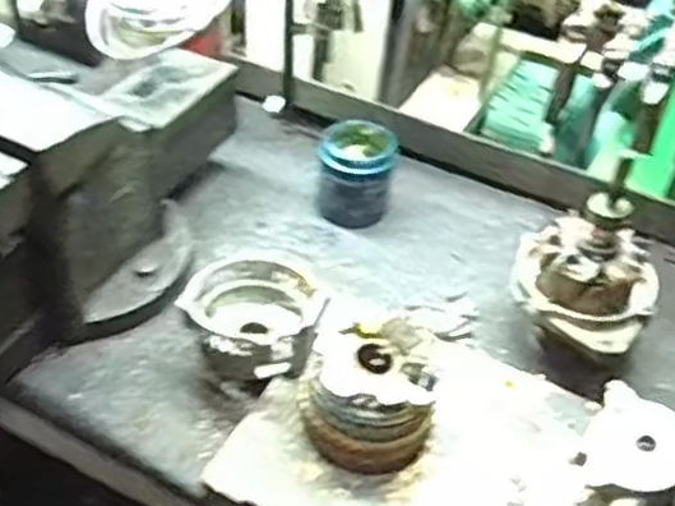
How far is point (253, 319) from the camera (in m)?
0.844
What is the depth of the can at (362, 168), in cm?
105.7
